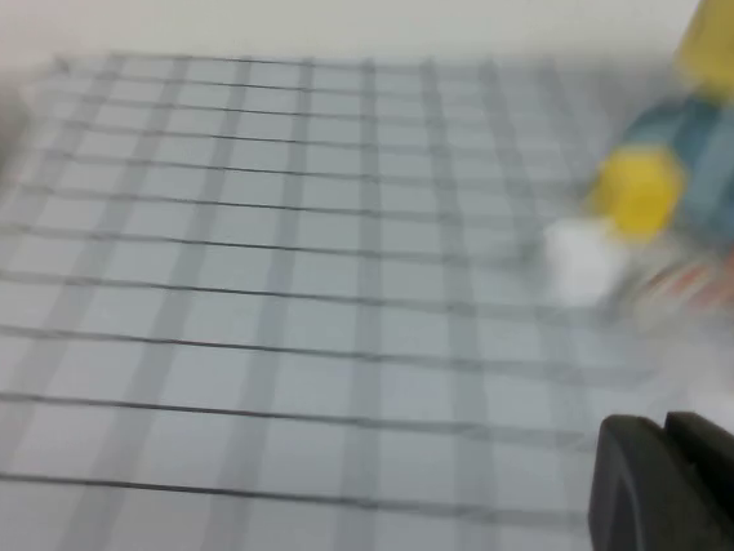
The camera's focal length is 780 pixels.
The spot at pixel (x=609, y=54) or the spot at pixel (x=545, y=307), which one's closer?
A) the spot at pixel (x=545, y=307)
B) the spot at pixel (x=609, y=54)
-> A
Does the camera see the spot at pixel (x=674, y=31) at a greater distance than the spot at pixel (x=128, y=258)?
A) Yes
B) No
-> A
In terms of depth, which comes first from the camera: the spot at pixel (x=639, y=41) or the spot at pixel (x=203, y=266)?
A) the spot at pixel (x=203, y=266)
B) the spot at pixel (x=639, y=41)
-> A
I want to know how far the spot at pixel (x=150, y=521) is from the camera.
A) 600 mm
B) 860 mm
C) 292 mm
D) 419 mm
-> C
